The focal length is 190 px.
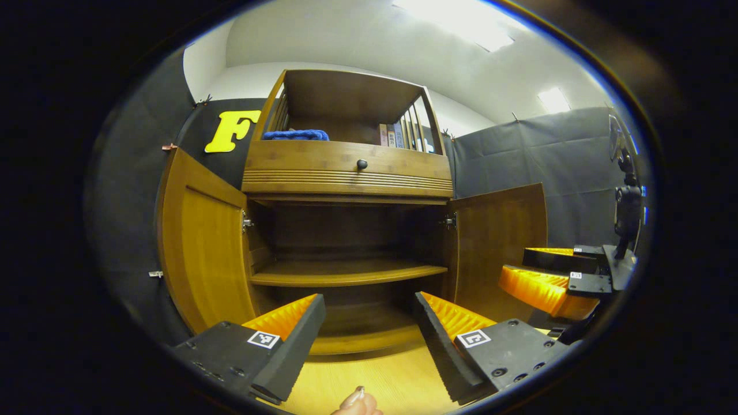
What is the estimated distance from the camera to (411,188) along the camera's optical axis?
0.464m

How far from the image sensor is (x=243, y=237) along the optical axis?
336mm

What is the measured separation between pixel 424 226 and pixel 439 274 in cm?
19.4

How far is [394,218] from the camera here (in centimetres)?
78.8

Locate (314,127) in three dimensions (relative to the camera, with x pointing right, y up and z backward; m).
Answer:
(-0.271, 0.488, -0.858)

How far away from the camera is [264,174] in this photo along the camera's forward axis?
0.379m

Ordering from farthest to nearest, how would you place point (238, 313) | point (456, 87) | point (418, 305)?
1. point (456, 87)
2. point (238, 313)
3. point (418, 305)

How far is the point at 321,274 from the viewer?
0.460 m

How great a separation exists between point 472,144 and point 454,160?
21.5 centimetres

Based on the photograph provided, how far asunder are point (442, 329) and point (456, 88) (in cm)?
266.4

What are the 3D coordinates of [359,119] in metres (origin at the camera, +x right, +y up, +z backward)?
(-0.036, 0.559, -0.903)

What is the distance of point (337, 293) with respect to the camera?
76.0 cm

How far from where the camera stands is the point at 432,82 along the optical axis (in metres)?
1.633

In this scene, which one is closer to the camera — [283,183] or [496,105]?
[283,183]

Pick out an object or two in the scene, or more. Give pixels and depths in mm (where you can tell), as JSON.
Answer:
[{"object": "person", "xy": [353, 399]}, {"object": "folded blue cloth", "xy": [294, 135], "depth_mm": 454}, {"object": "single shelf", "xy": [346, 271], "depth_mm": 490}]

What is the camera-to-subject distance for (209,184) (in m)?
0.196

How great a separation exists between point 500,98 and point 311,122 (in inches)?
100.84

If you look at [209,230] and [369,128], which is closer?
[209,230]
